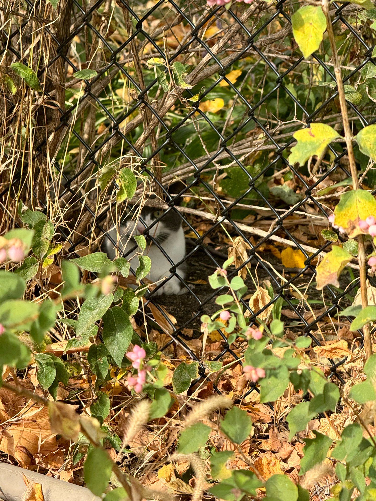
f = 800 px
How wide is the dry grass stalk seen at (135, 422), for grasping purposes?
15 millimetres or so.

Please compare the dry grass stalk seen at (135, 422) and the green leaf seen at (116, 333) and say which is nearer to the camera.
Should be the dry grass stalk.

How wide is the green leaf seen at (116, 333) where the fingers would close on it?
Around 39 millimetres, I'd say.

